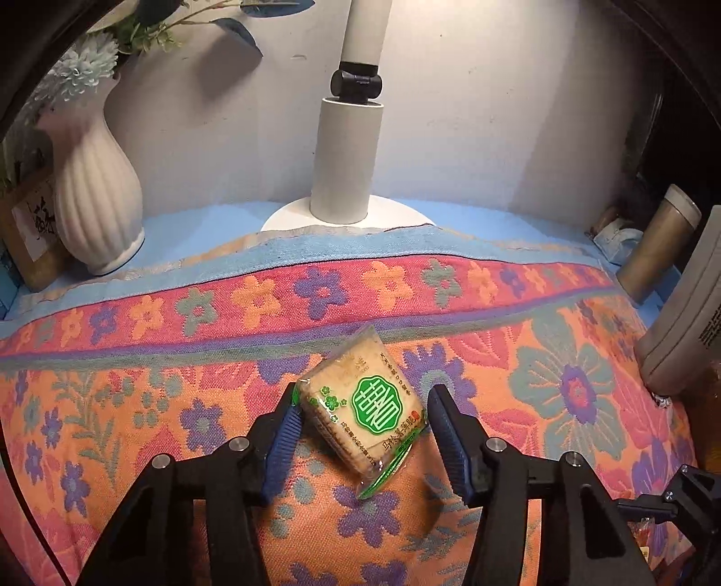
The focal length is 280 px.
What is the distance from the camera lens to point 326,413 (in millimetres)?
101

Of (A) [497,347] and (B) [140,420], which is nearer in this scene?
(B) [140,420]

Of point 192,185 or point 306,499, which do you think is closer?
point 306,499

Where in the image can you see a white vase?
[97,198]

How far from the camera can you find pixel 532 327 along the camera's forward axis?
181 millimetres

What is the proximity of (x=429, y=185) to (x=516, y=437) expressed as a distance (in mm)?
283

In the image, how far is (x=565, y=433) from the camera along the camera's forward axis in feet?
0.435

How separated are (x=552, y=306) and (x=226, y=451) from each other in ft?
0.816

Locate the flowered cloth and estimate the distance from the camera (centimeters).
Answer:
(134, 360), 12.0 centimeters

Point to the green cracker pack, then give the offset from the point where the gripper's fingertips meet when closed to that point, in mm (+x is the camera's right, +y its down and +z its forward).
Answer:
(362,408), offset (0, 1, -25)

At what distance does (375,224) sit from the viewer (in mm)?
229

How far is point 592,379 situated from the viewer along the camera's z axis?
160 mm

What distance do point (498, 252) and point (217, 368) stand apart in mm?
231

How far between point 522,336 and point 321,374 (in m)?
0.148

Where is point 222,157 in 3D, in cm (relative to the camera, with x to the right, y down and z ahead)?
(-13.9, -16.0, 21.6)

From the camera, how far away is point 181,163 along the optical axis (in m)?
0.204

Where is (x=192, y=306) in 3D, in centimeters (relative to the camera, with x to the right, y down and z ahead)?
(-10.2, -0.8, 14.5)

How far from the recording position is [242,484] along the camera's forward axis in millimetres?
61

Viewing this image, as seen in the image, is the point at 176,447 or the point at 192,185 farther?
the point at 192,185

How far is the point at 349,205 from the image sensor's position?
0.212m
